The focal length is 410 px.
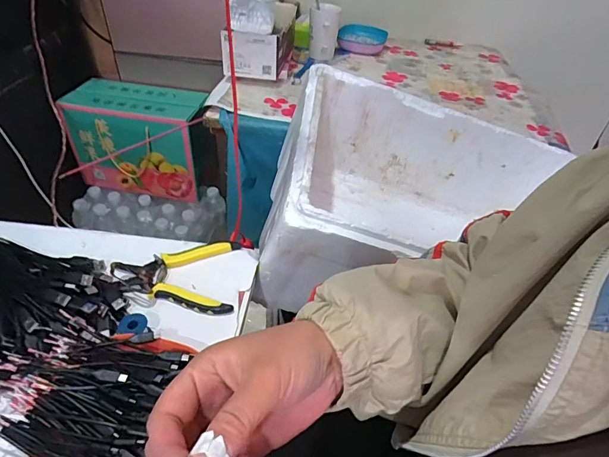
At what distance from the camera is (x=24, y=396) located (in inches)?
13.99

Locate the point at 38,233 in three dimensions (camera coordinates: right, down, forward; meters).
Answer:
(-0.365, 0.007, 0.559)

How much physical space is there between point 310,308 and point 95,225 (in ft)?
3.00

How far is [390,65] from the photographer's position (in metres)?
1.05

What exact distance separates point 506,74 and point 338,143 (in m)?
0.59

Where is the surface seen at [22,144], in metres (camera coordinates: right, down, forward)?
(-0.566, -0.169, 0.818)

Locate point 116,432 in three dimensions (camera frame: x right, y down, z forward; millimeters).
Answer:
(-154, 168, 335)

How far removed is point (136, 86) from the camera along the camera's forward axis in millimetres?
1013

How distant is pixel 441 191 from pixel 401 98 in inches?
8.90

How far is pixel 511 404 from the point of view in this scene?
0.23m

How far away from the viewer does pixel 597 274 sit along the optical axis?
0.618ft

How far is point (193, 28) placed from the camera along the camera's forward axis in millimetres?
918

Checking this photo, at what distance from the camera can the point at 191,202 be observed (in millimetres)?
1051

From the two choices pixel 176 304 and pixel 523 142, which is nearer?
pixel 176 304

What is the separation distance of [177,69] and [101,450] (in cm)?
89.6

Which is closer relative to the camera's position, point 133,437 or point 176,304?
point 133,437

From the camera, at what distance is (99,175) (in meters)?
1.07

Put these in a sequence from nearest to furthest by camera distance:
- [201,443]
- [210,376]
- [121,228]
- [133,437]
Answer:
[201,443] → [210,376] → [133,437] → [121,228]

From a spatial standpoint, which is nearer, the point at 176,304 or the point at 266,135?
the point at 176,304

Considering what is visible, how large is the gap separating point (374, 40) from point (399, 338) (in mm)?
1013

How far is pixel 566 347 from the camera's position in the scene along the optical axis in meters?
0.18

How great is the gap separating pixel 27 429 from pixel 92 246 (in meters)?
0.26

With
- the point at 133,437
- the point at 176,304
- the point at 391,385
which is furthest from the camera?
the point at 176,304
